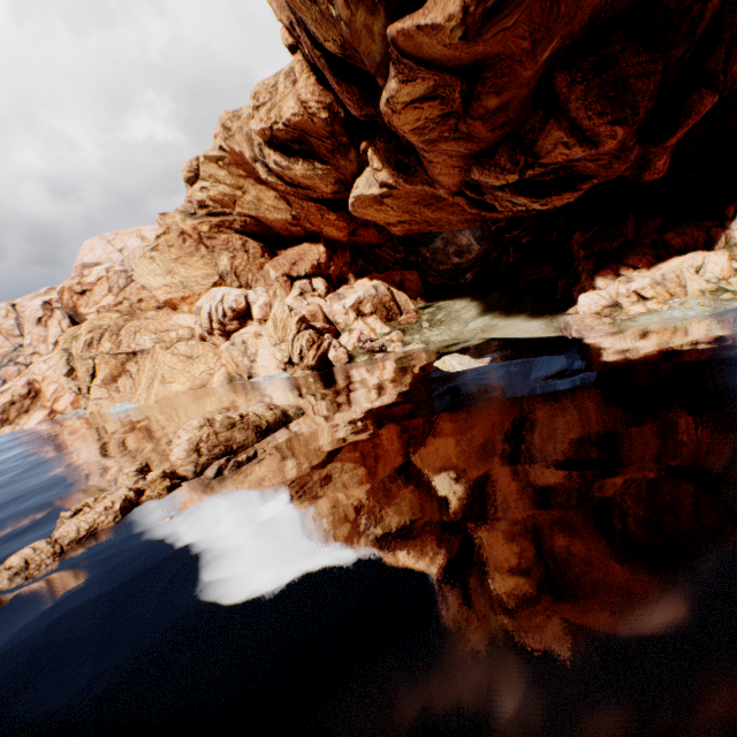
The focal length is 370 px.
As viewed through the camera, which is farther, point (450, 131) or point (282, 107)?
point (282, 107)

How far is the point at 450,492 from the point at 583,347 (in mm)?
17982

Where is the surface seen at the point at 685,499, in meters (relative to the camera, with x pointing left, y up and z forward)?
(-8.15, -3.36, 9.47)

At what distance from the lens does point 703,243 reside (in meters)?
29.8

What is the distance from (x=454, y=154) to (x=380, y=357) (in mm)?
20274

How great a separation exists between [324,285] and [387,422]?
3513 centimetres

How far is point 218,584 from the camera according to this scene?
10922mm

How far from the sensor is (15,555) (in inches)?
588

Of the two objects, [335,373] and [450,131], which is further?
[335,373]

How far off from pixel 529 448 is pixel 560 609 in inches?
276

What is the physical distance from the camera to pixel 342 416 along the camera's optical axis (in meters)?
23.6

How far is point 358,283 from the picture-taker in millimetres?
54062

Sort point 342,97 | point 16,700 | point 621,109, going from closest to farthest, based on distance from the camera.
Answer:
point 16,700 → point 621,109 → point 342,97

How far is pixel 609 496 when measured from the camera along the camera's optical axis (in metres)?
10.3

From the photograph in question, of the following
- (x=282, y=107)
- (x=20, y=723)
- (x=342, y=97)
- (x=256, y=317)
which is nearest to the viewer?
(x=20, y=723)

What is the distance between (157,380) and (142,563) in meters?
46.8

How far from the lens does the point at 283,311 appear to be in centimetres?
4150

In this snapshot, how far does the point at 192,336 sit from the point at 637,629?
6456cm

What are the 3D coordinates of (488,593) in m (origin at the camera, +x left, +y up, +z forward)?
(-2.70, -5.05, 8.27)

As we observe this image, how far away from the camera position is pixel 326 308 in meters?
48.8

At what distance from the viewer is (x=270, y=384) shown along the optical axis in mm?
42312

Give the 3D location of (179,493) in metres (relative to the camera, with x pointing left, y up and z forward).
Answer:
(9.41, -6.21, 18.31)

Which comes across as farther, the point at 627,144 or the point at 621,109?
the point at 627,144
